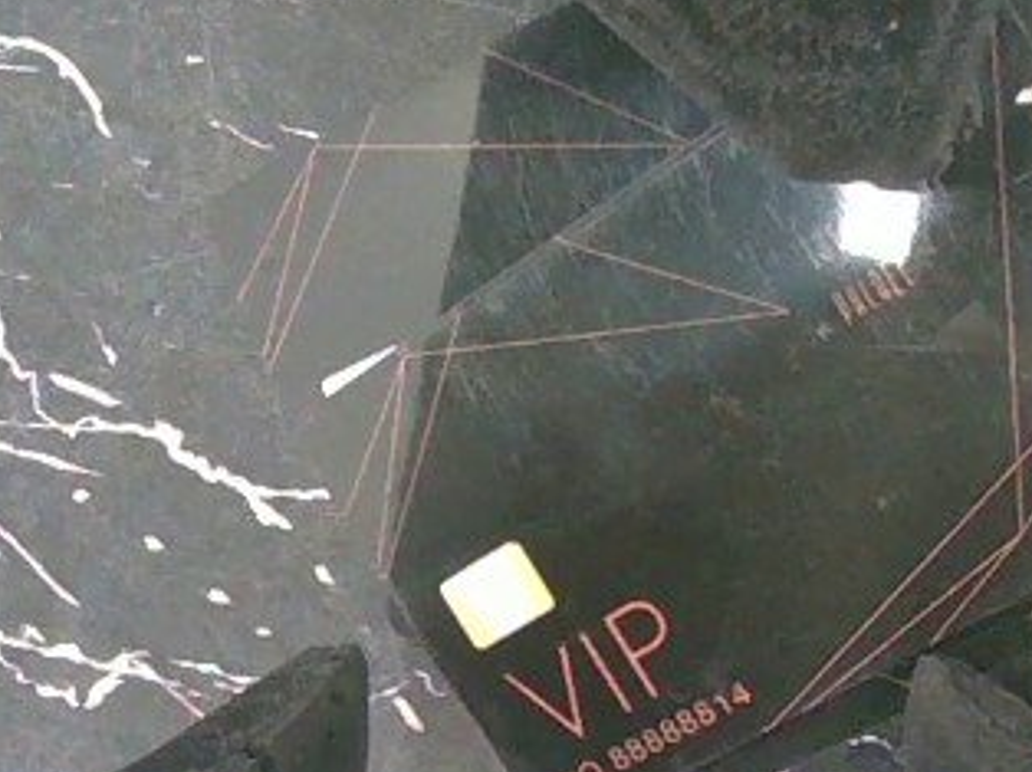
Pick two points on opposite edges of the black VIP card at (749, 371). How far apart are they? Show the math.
Real size ≈ 7.6 cm
Edge pixels: (578, 10), (892, 672)
Size in the image = √((892 - 578)² + (672 - 10)²) = 733 px
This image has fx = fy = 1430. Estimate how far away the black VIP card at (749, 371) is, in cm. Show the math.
Depth = focal length × real size / size in the image = 1430 × 7.6 / 733 = 14.8 cm
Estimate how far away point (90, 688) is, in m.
0.181
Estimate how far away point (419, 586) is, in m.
0.157
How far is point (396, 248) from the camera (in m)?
0.158
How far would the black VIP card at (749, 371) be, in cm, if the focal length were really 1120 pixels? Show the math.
Depth = focal length × real size / size in the image = 1120 × 7.6 / 733 = 11.6 cm
